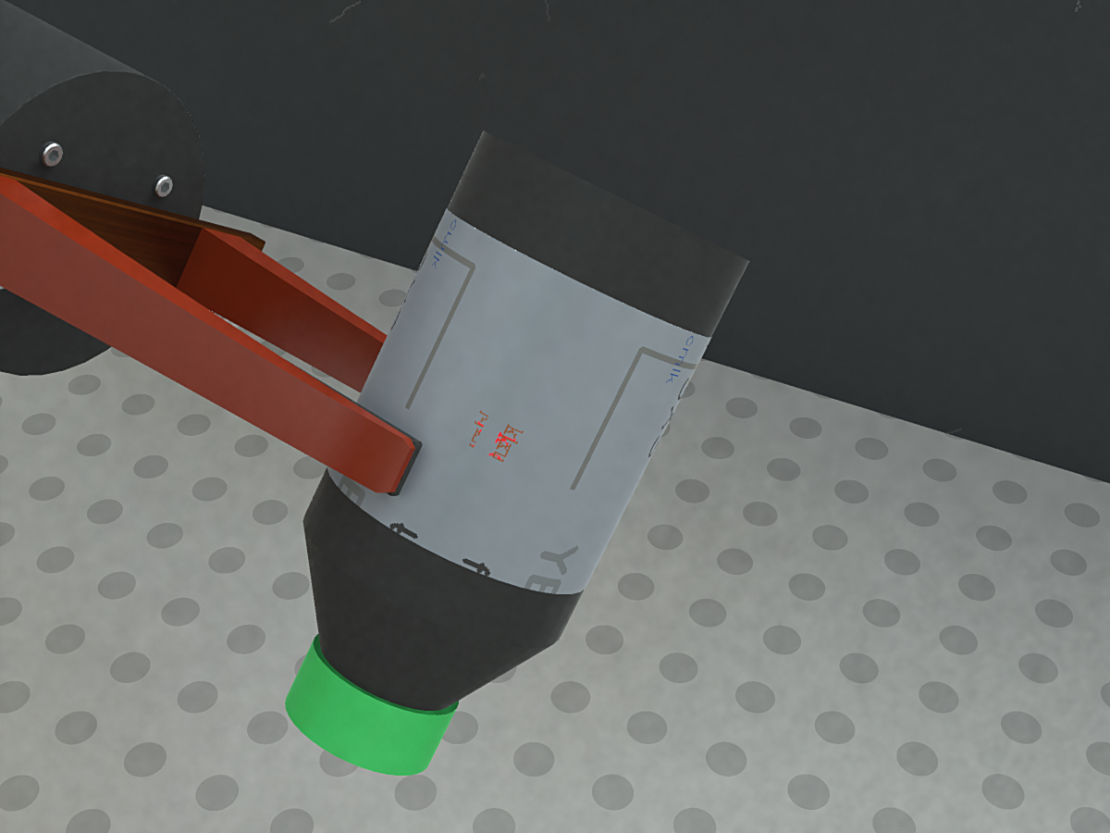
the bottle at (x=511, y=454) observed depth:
23.7cm.
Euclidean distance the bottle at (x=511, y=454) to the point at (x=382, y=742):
6.1cm.
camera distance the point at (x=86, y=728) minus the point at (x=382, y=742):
17.4cm.
